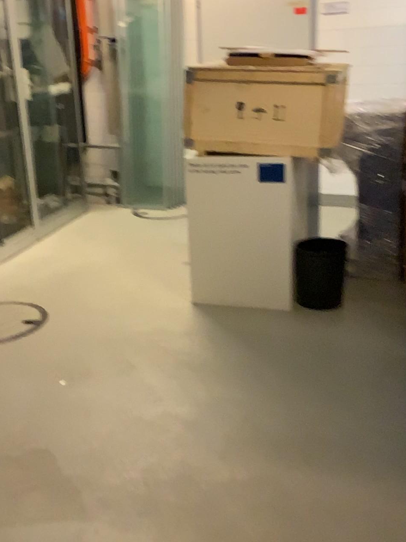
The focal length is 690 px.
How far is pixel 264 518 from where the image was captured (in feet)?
7.45

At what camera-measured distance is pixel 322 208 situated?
4586 mm

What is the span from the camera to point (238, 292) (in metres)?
3.99

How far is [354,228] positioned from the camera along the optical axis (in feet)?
14.7

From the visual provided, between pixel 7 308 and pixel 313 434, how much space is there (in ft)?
7.04

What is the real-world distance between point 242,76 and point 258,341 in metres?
1.40

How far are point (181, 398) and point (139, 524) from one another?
818 mm

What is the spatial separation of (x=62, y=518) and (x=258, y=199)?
2103mm

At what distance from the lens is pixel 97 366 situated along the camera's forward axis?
336 cm

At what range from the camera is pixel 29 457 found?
2.63 m

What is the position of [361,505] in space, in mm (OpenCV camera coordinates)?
(523, 773, 2322)

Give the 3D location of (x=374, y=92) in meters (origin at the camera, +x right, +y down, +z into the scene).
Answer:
(1.02, -1.06, 4.10)

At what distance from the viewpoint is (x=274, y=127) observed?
3669 mm

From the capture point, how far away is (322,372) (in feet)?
10.6

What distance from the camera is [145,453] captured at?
8.63ft

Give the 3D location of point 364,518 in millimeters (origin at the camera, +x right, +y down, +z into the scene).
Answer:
(520, 794, 2263)
